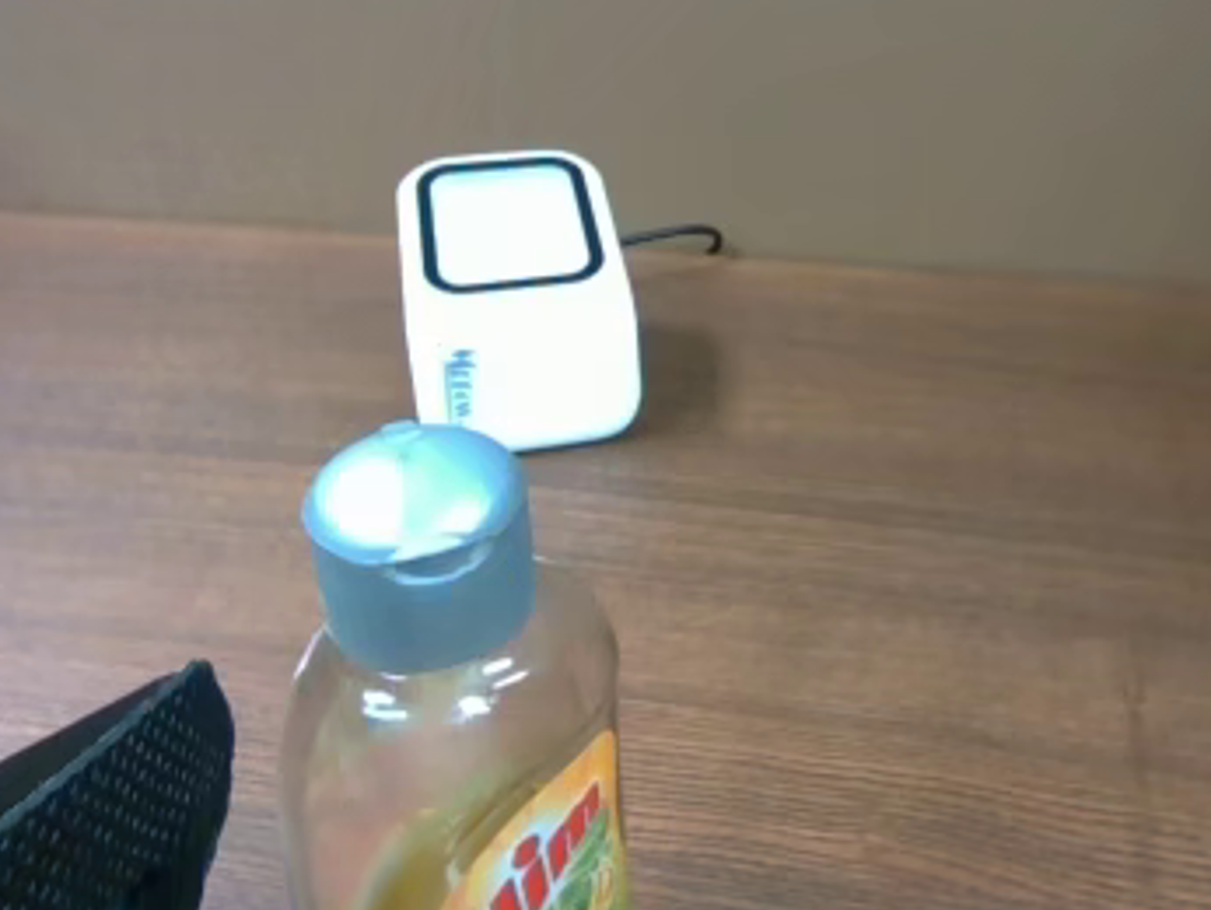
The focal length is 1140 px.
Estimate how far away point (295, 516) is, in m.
0.421
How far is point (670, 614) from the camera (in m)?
0.377
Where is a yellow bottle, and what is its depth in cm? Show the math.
Position in the image: (449, 743)
Opposite edges: (297, 698), (615, 679)
Span in the image = sqrt((615 - 297)^2 + (698 - 679)^2) = 319 px
Real span ≈ 4.9 cm
Depth = focal length * real span / span in the image = 1140 * 4.9 / 319 = 17.5 cm
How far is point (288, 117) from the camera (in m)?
0.639
